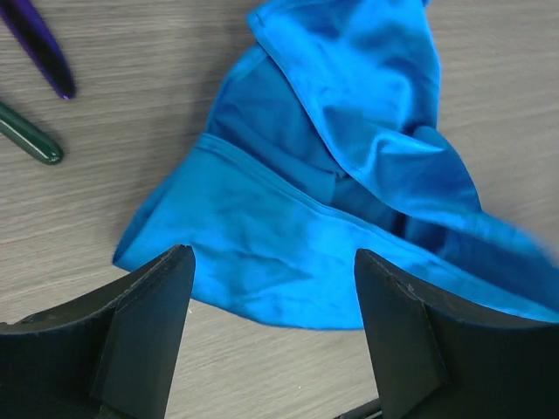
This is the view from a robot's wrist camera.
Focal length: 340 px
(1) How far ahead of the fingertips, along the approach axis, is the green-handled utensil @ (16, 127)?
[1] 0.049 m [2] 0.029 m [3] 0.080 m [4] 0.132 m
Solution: 3
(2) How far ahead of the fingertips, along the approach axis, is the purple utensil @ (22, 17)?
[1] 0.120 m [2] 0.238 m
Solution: 1
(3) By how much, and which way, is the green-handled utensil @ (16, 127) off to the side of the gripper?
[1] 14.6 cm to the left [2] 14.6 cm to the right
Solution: 1
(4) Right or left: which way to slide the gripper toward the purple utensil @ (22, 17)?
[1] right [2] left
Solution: 2
